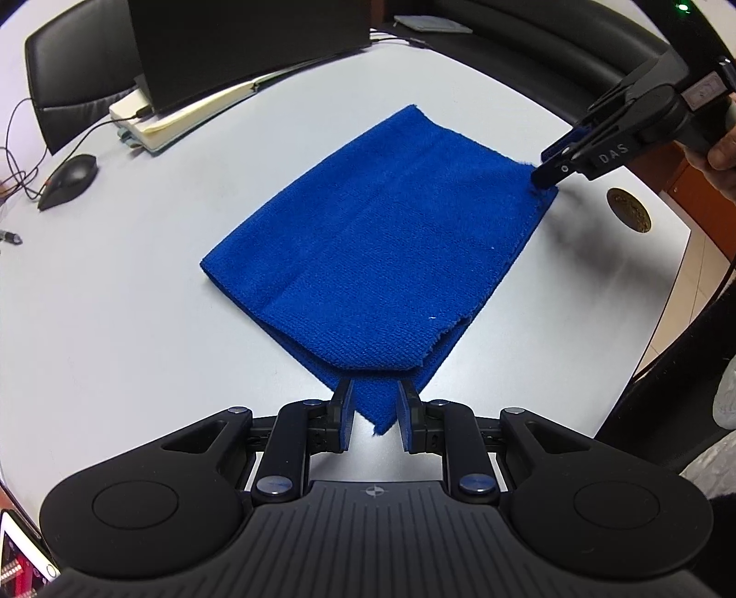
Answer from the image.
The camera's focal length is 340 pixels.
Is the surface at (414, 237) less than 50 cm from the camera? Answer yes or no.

Yes

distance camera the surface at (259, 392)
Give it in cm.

18.4 cm

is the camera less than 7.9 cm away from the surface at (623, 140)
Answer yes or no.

No

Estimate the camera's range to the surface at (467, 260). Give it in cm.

22.3 cm

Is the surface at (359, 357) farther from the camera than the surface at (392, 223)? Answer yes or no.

No

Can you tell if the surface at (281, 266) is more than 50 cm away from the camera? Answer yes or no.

No

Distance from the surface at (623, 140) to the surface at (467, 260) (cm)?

13.0 cm

